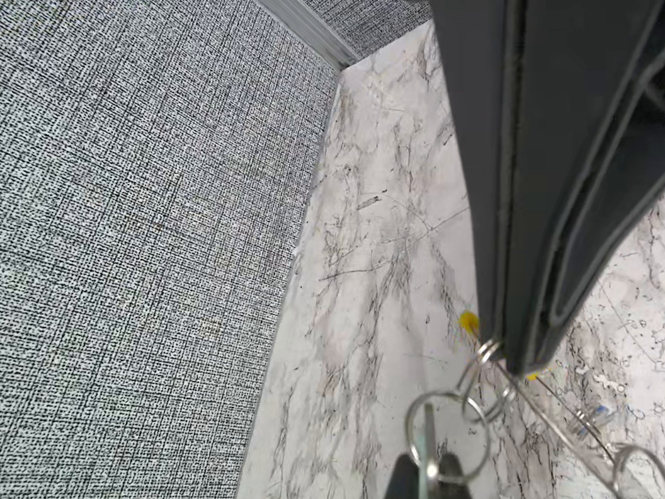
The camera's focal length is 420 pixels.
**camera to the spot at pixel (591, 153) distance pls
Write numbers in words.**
six centimetres

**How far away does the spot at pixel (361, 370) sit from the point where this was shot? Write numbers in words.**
forty-nine centimetres

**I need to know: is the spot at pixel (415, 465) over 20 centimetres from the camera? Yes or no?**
no

